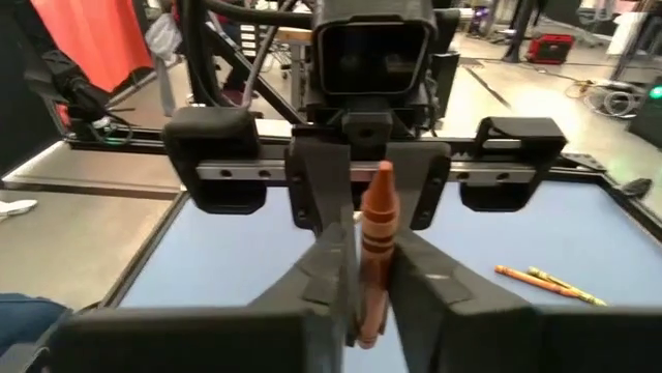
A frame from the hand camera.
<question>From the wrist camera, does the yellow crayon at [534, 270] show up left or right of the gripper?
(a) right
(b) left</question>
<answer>a</answer>
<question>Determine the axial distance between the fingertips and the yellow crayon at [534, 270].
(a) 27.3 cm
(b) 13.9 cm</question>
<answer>a</answer>
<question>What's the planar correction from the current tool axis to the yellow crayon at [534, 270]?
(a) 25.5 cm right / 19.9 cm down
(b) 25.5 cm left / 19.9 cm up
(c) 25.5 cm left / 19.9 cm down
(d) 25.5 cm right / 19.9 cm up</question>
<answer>a</answer>
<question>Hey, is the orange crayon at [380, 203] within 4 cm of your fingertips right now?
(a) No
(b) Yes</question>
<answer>b</answer>
